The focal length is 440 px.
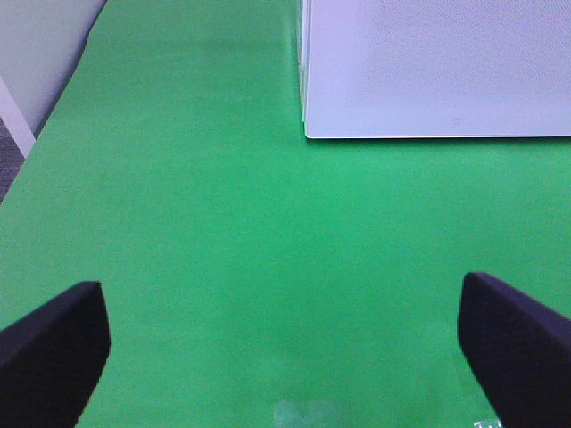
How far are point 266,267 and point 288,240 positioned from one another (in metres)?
0.04

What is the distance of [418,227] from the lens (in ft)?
1.48

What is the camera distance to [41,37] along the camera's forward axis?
2.027ft

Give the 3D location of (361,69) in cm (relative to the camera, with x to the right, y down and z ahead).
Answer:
(8.2, -13.2, 46.5)

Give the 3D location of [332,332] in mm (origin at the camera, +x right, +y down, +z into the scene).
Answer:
(42, 118, 380)

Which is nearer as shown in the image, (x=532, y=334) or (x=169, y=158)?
(x=532, y=334)

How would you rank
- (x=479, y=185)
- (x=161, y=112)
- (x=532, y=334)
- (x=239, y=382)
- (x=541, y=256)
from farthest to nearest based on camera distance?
1. (x=161, y=112)
2. (x=479, y=185)
3. (x=541, y=256)
4. (x=239, y=382)
5. (x=532, y=334)

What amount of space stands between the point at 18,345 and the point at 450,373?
34.7cm

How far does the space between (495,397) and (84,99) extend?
625mm

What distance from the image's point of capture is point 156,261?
43.1 cm

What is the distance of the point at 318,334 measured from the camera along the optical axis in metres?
0.38

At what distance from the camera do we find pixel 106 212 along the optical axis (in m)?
0.47

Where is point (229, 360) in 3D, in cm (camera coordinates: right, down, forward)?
(-4.5, 13.7, 36.6)

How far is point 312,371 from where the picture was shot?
359mm

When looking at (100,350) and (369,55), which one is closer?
(100,350)

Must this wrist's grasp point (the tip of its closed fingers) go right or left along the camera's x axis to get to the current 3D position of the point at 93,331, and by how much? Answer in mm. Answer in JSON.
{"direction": "left", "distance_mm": 48}

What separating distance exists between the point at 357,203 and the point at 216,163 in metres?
0.17

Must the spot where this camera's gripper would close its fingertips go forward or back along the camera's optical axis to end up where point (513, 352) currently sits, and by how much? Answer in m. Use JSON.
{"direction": "back", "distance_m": 0.023}

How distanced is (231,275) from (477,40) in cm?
33.9

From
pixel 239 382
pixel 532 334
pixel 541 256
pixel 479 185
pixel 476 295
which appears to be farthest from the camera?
pixel 479 185

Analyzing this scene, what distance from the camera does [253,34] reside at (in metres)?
0.71

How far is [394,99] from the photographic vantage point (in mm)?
494

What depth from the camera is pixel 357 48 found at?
448 mm

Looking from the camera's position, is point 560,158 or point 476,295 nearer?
point 476,295

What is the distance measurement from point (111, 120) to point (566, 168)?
0.55 metres

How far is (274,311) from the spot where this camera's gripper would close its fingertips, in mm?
283

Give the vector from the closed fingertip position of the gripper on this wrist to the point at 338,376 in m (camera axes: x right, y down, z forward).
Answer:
(0.044, 0.114, 0.235)
